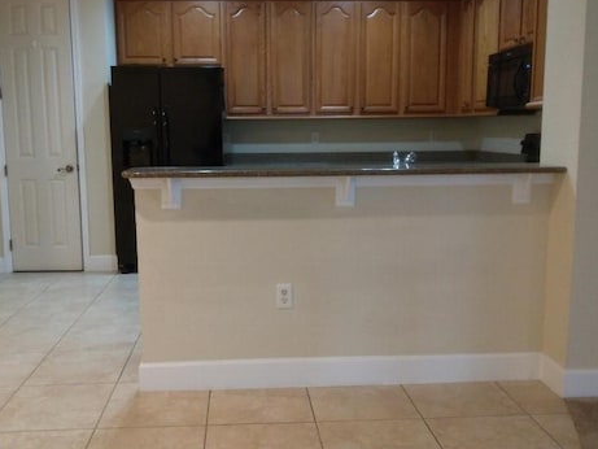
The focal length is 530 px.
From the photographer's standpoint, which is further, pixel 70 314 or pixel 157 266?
pixel 70 314

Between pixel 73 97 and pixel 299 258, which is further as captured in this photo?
pixel 73 97

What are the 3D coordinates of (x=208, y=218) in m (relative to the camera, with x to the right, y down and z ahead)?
(-0.42, -0.03, 2.41)

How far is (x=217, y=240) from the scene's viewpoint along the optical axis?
243 cm

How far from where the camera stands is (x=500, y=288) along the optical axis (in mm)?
2634

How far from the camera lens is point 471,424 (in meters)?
2.27

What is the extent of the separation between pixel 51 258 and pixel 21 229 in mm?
369

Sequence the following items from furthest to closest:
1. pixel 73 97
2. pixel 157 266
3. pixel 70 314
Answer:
pixel 73 97 > pixel 70 314 > pixel 157 266

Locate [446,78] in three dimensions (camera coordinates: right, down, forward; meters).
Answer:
(1.39, -1.38, 5.09)

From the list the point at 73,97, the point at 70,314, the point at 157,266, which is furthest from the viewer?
the point at 73,97

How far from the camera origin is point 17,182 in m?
4.54

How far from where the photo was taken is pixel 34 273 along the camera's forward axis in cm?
463

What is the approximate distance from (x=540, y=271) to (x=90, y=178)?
11.9 ft

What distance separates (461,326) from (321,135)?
10.0 feet

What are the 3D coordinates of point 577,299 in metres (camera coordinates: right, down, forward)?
(1.24, 0.33, 2.47)

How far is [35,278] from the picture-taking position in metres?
4.48

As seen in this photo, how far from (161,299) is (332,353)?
2.79ft

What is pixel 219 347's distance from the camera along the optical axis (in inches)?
98.8

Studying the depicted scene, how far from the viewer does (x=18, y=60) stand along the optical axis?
14.4 ft

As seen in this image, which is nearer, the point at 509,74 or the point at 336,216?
the point at 336,216

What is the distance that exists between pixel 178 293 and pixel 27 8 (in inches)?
132

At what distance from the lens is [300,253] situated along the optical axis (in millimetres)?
2499

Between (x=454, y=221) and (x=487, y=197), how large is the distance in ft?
0.61
